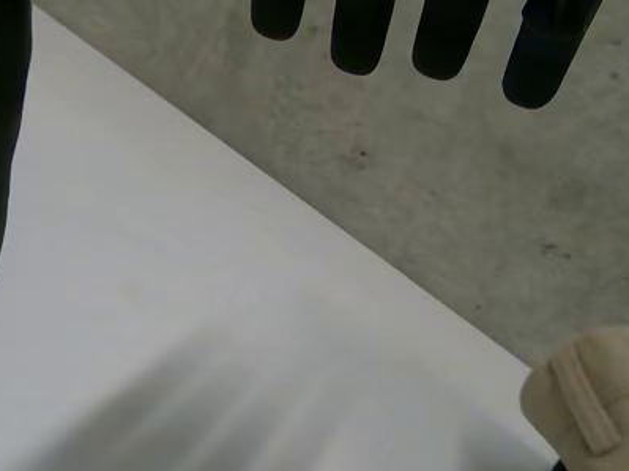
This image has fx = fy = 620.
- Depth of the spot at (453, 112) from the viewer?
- Around 24.2 in.
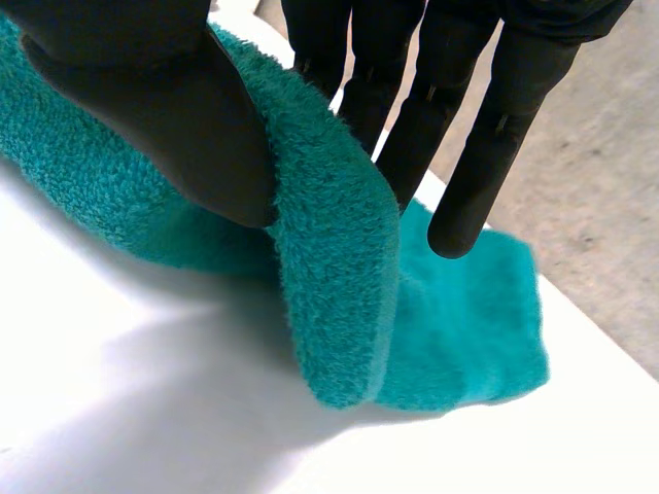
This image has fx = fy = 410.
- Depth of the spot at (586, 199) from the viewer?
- Around 21.7 in.
